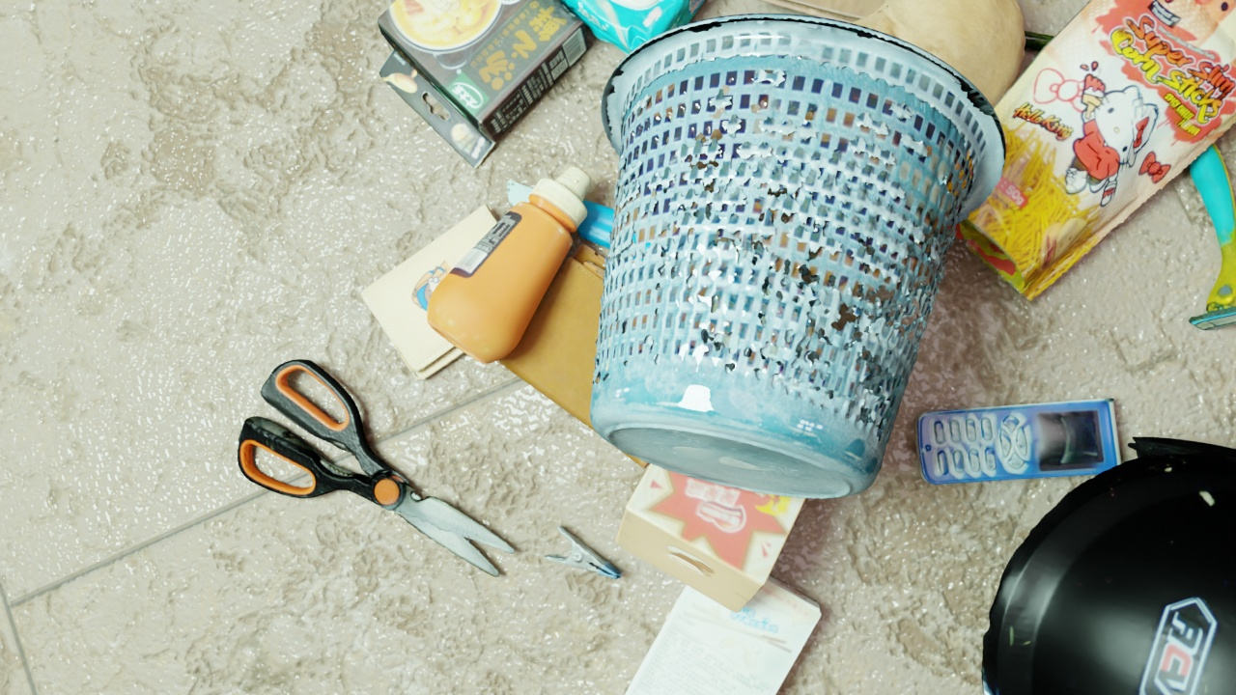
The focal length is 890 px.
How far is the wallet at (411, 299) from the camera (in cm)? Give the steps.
Opposite edges: (369, 310), (497, 220)
Physical span ~ 11.4 cm
Span in the image = sqrt((497 - 369)**2 + (310 - 220)**2) = 156 px
Depth = focal length * physical span / span in the image = 890 * 11.4 / 156 = 65.0 cm
